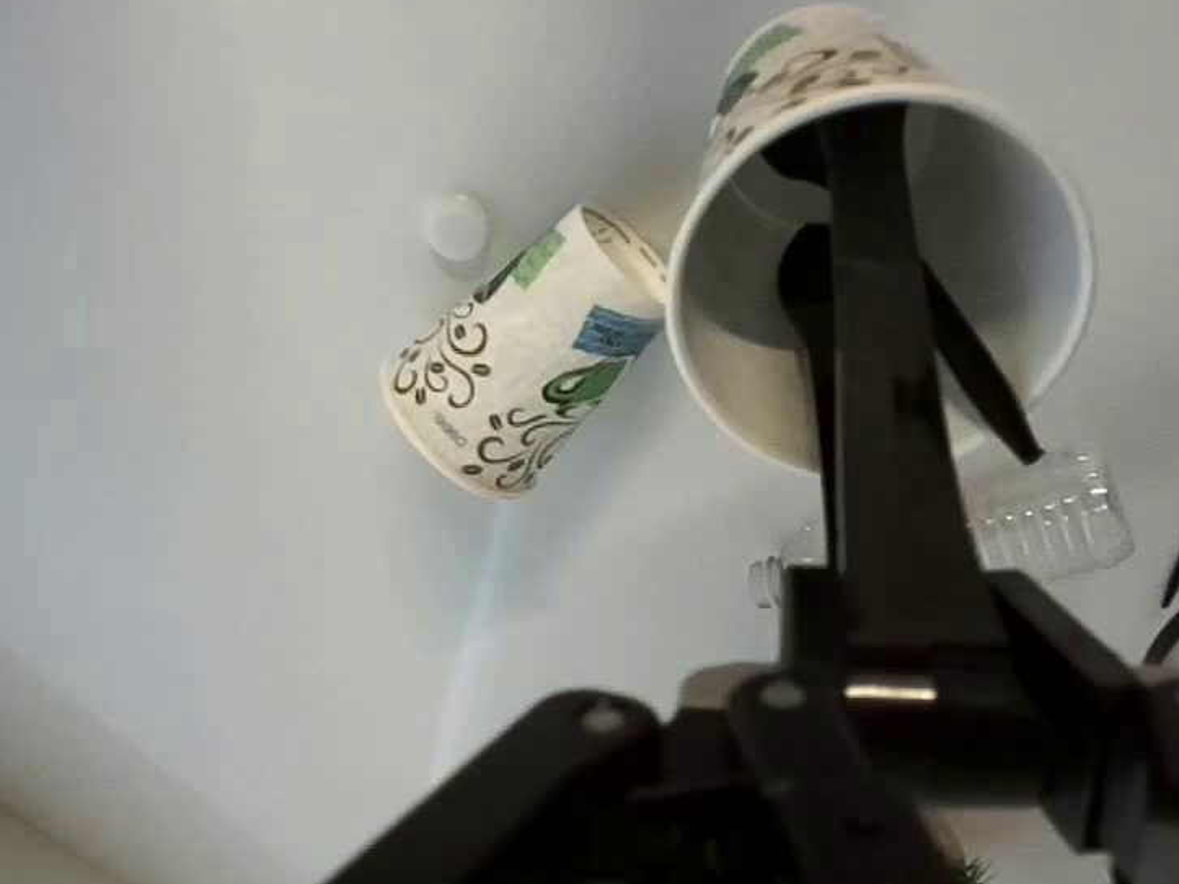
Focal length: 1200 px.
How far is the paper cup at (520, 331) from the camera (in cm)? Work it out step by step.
True size ≈ 6.9 cm
Edges: (483, 286), (588, 415)
Size in pixels = √((588 − 483)² + (415 − 286)²) = 166 px
Distance from the camera = focal length × true size ÷ size in pixels = 1200 × 6.9 ÷ 166 = 49.9 cm
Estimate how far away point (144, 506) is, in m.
0.654
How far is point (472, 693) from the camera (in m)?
0.739
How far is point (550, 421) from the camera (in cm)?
51.3
